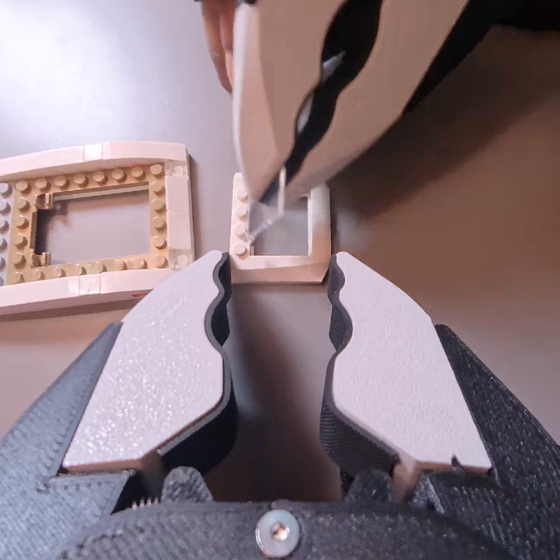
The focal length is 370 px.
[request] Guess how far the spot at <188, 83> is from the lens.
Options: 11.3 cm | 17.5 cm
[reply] 17.5 cm
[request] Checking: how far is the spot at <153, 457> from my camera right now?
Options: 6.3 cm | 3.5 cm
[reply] 6.3 cm
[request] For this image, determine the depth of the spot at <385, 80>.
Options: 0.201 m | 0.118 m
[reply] 0.118 m
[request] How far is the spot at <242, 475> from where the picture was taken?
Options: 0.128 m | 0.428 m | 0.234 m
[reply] 0.128 m
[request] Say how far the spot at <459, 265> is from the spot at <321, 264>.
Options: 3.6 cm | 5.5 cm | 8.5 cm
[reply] 5.5 cm
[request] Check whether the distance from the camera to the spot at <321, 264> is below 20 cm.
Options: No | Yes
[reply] Yes
